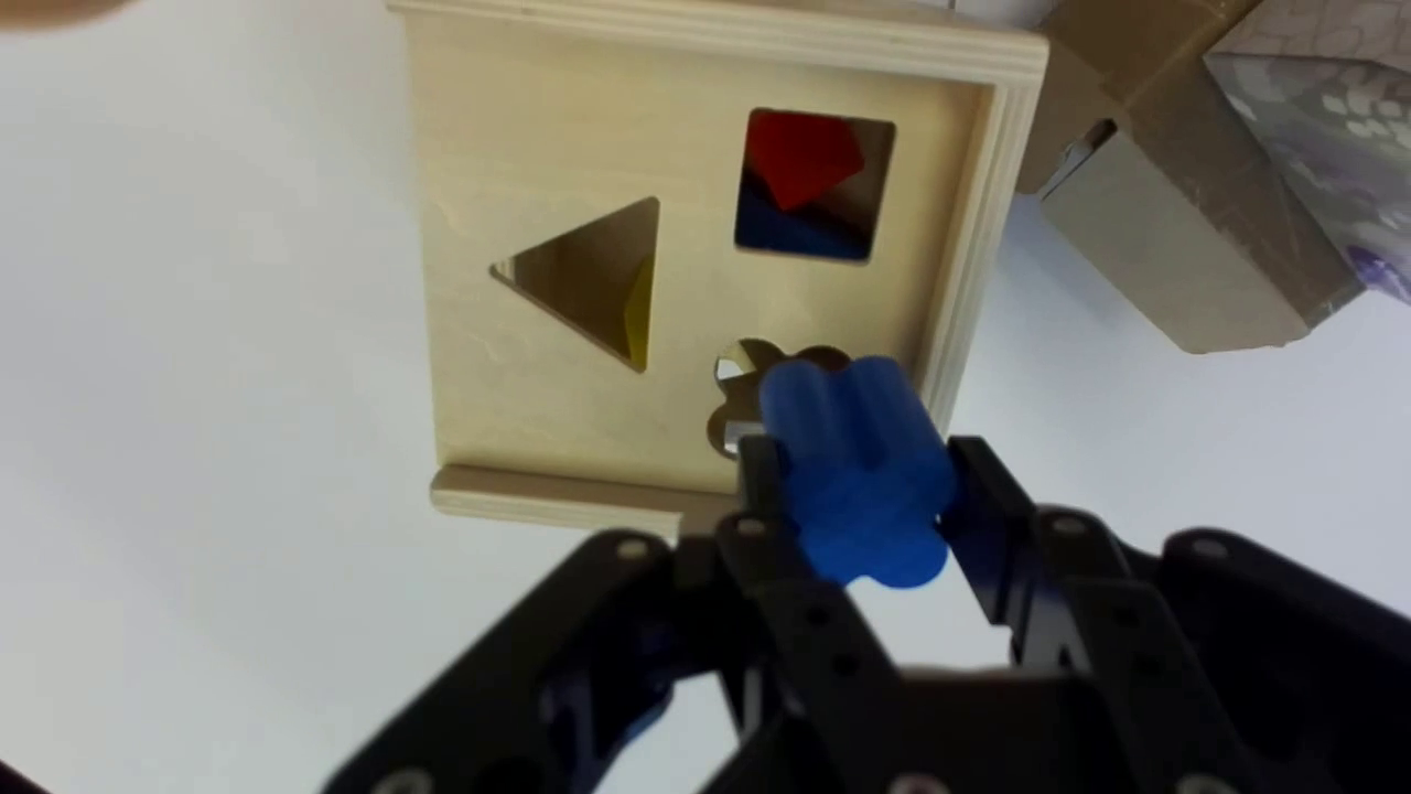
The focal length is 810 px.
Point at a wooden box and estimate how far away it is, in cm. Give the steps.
Pixel: (585, 97)
Edge pixels: (424, 266), (989, 266)
Size in the image = 989 - 424 = 565 px
True size ~ 13.6 cm
Distance from the camera = focal length * true size / size in the image = 810 * 13.6 / 565 = 19.5 cm
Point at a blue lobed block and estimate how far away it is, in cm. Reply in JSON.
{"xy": [869, 472], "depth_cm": 15.0}
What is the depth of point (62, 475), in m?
0.40
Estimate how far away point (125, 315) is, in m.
0.36
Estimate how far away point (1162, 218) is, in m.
0.28
